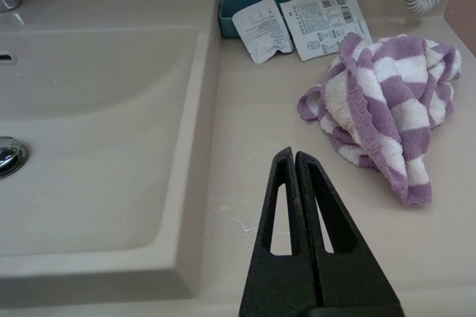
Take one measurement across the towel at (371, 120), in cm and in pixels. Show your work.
Physical span ≈ 13.6 cm
Endpoints: (360, 167), (392, 37)
Span in pixels = √((392 − 360)² + (167 − 37)²) = 134 px
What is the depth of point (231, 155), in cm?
33.7
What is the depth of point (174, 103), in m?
0.39
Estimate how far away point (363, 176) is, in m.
0.32
